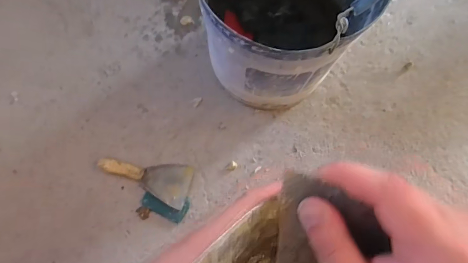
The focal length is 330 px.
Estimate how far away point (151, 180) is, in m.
0.69
